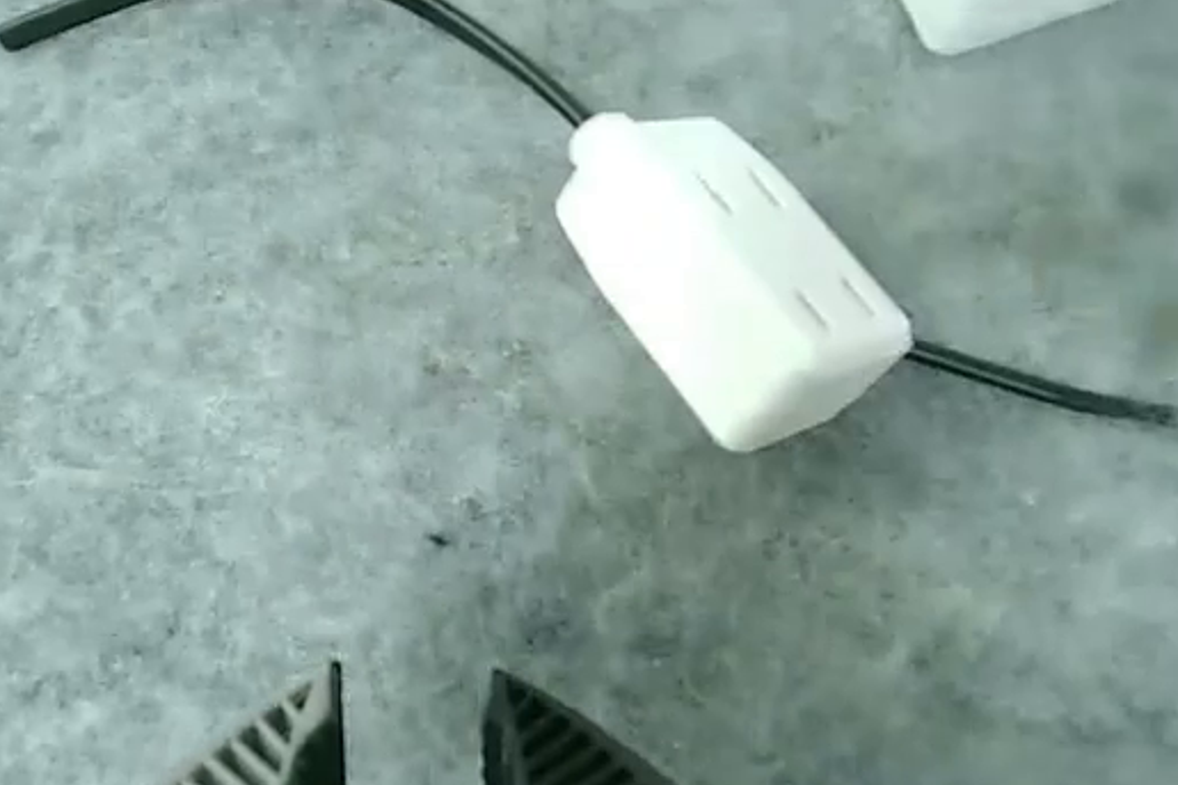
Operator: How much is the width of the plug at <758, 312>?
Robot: It's about 1.3 inches across.
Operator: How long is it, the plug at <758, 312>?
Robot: I make the plug at <758, 312> about 2.3 inches.
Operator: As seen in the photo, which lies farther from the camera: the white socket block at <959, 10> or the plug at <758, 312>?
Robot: I'd go with the white socket block.
